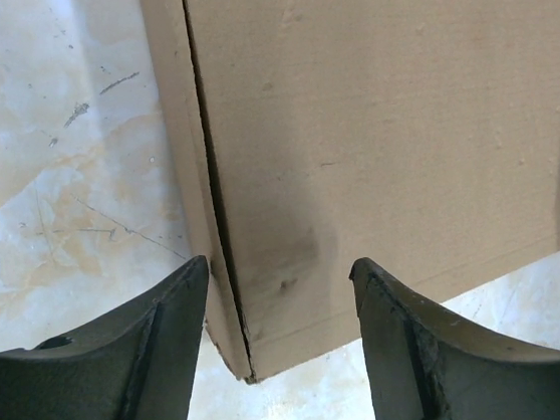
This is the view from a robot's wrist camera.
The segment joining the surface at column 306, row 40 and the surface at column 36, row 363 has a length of 13cm.
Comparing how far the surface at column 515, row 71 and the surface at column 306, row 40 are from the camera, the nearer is the surface at column 306, row 40.
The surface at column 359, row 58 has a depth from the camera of 16cm.
